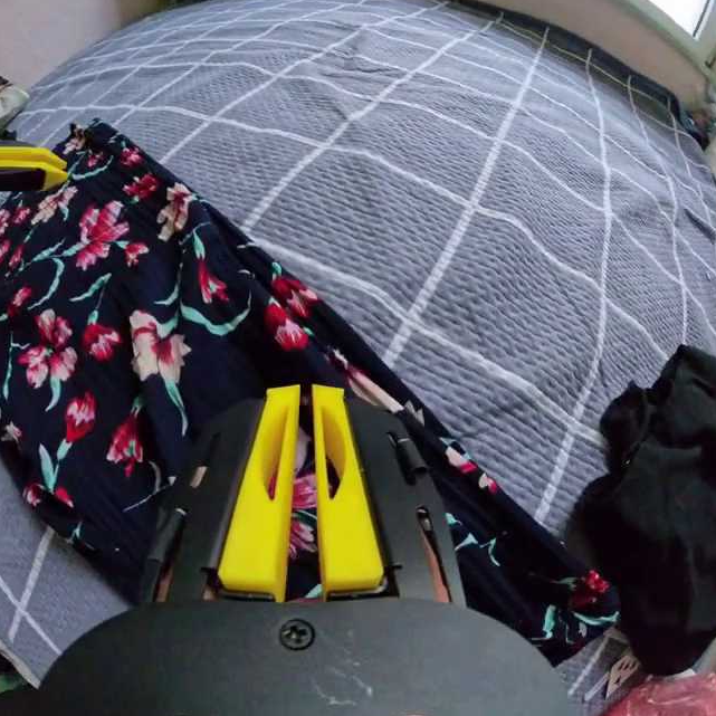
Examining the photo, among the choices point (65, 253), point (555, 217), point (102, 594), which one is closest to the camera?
point (102, 594)

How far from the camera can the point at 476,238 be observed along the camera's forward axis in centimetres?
28.5

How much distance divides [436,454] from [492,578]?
9.8cm

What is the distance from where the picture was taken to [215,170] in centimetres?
30.0

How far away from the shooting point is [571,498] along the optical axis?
0.218m

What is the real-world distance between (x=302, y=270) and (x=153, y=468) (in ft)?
0.638

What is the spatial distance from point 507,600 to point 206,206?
0.426 meters

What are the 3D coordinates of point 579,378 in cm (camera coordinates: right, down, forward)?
(20.4, 1.3, 25.1)

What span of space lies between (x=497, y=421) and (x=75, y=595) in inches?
15.45

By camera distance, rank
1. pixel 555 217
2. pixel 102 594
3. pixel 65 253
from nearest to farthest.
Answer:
pixel 102 594 → pixel 65 253 → pixel 555 217

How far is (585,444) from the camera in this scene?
0.235 metres

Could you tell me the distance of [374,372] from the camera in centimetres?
22.2

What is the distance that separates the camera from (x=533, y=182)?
32.6 cm

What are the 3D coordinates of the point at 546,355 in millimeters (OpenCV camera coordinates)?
(166, -6, 252)

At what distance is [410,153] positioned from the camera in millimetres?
320

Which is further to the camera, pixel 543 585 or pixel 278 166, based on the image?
pixel 278 166

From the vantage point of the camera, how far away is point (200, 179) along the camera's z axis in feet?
0.964

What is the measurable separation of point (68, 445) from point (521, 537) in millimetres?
356

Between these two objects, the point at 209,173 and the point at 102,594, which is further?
the point at 209,173

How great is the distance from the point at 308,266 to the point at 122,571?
11.31 inches

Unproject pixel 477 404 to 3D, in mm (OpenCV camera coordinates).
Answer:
(93, 34, 234)

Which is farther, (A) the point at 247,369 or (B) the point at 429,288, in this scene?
(B) the point at 429,288

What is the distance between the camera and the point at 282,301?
23.8 cm
